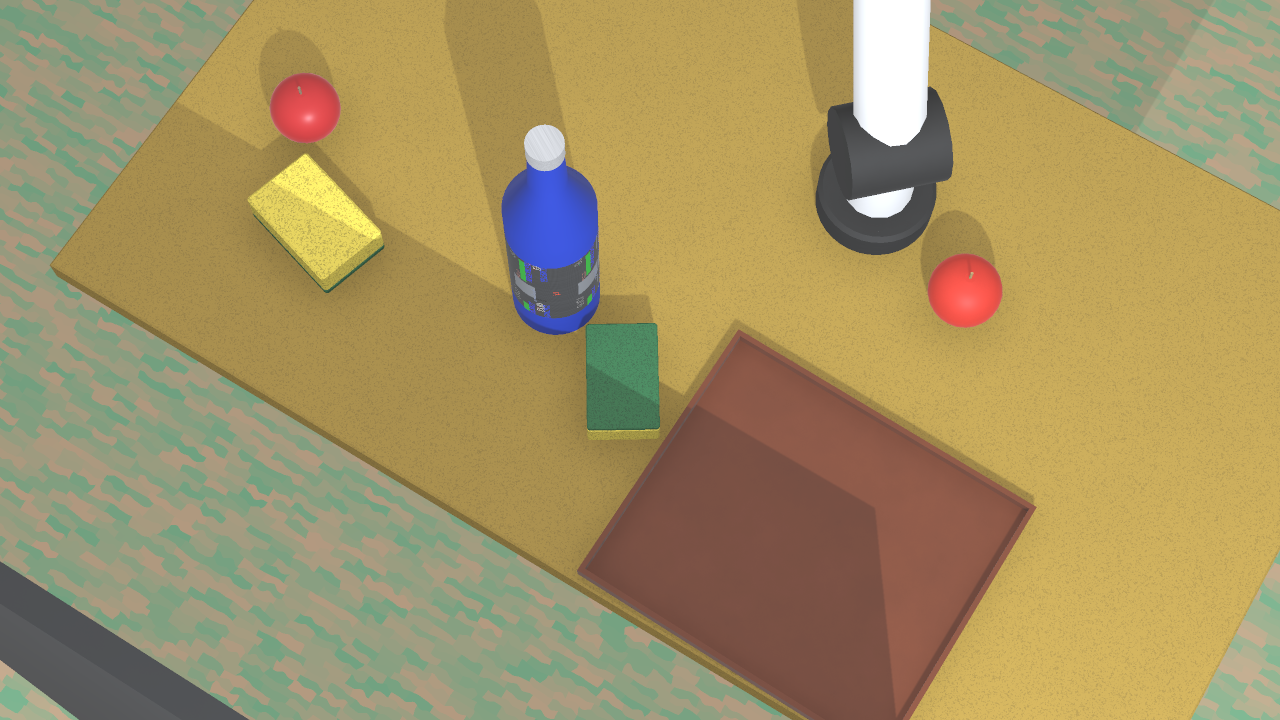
Prompt: From the image, estimate how long the sponge located at (316, 222) really is. Measure in metres.
Response: I'd say 0.11 meters.

Prompt: What gripper opening do I need for the sponge located at (316, 222) (metres)?
Response: Something like 0.07 meters.

